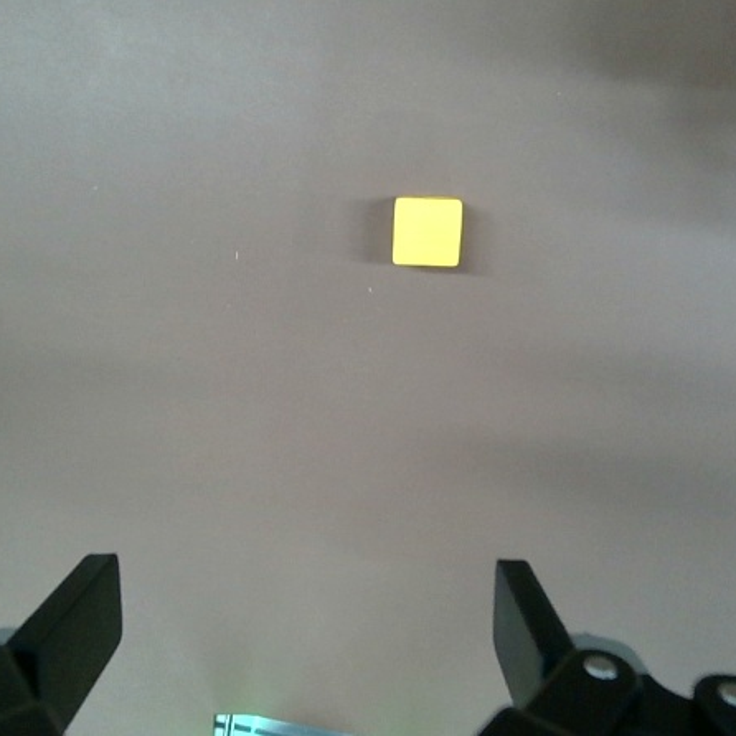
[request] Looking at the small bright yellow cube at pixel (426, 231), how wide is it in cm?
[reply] 5cm
